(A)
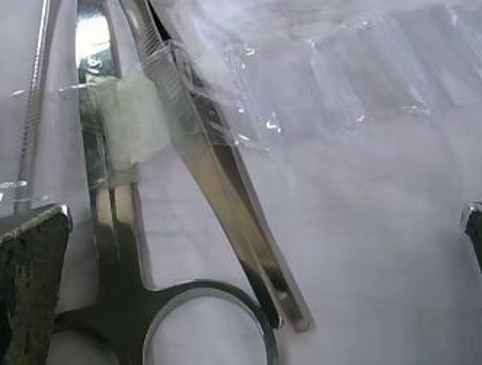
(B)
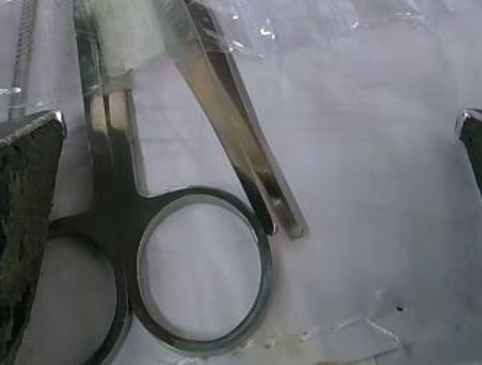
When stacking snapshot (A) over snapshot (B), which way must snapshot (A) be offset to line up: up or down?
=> up
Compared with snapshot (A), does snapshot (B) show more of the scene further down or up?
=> down
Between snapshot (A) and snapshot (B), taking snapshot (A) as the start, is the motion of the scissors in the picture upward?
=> yes
